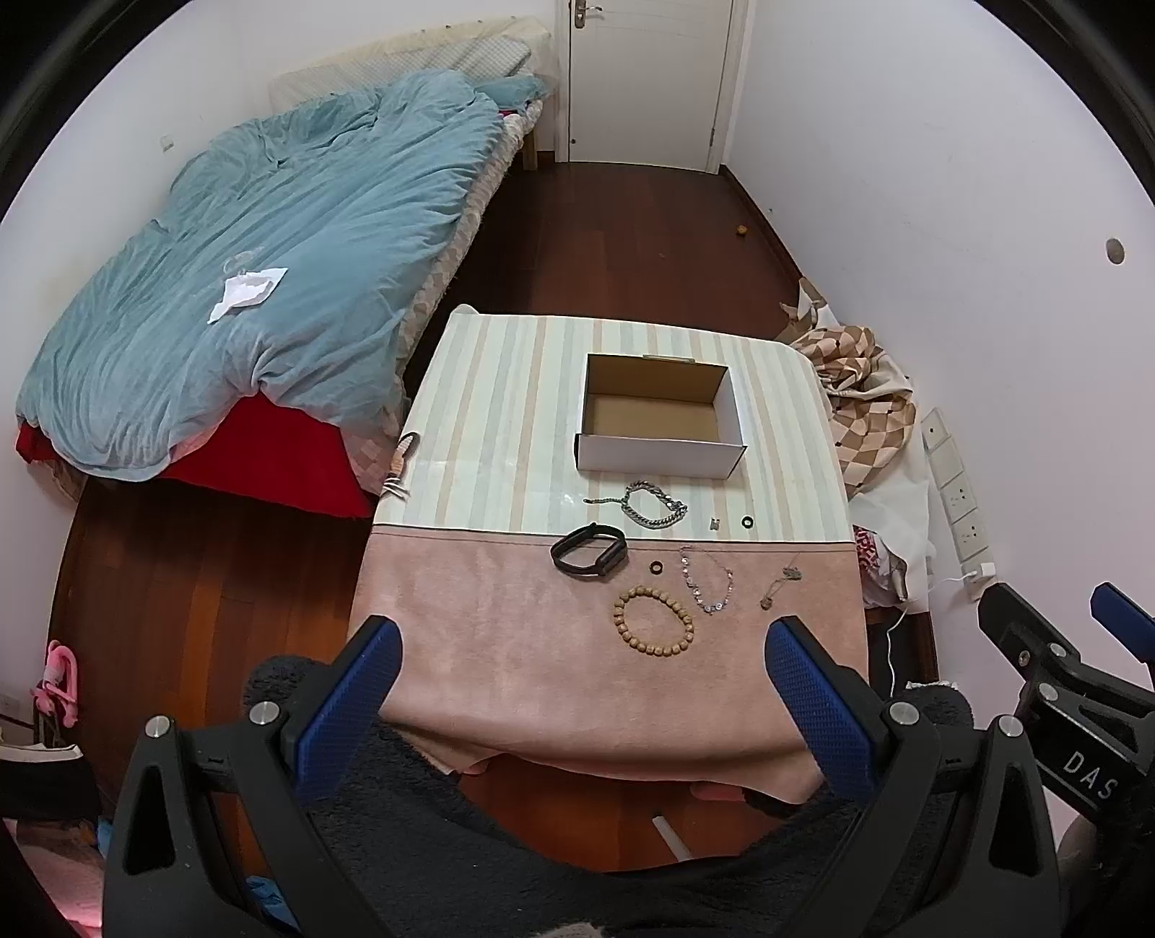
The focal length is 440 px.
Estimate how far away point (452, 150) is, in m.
0.773
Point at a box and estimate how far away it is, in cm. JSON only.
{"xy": [655, 415], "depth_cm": 54.8}
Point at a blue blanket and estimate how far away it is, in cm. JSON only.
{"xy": [343, 190], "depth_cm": 66.3}
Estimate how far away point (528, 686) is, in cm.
39.2
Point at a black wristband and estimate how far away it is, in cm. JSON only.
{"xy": [591, 532], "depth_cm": 46.1}
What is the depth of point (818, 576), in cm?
44.8
